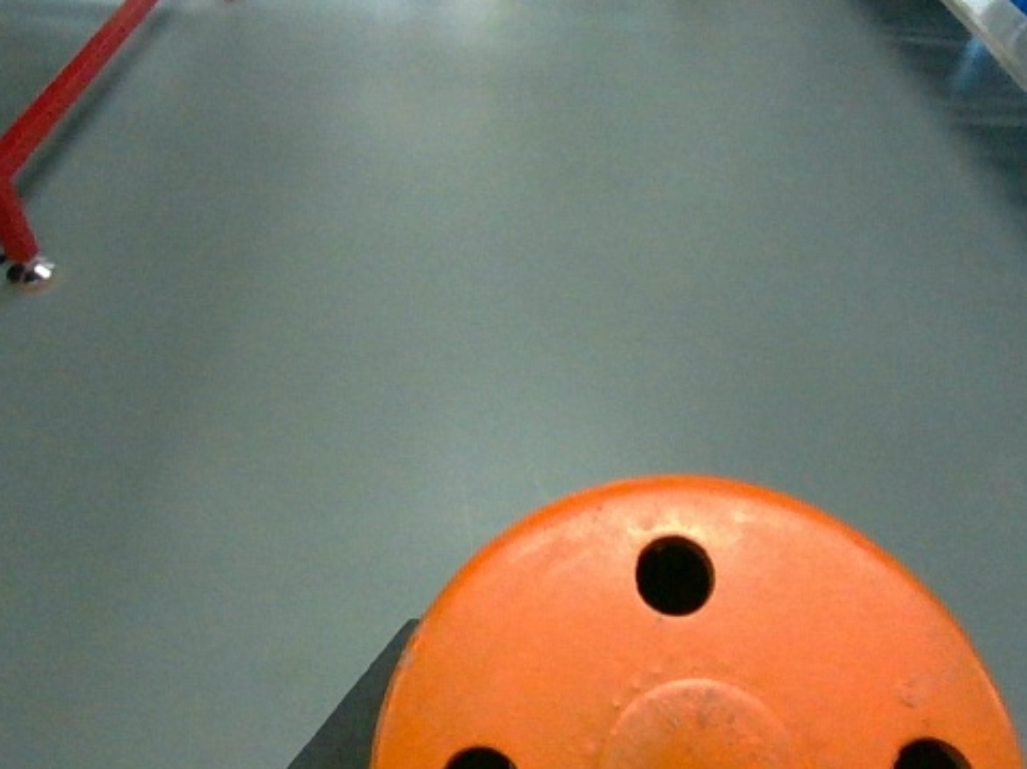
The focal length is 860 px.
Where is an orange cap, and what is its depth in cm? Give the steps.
Location: (684, 701)
Opposite edges: (387, 697), (997, 697)
Span in the image = 997 - 387 = 610 px
Actual span: about 5.0 cm
Depth = focal length * actual span / span in the image = 860 * 5.0 / 610 = 7.0 cm
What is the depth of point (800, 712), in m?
0.067
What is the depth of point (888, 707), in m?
0.067
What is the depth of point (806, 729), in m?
0.067
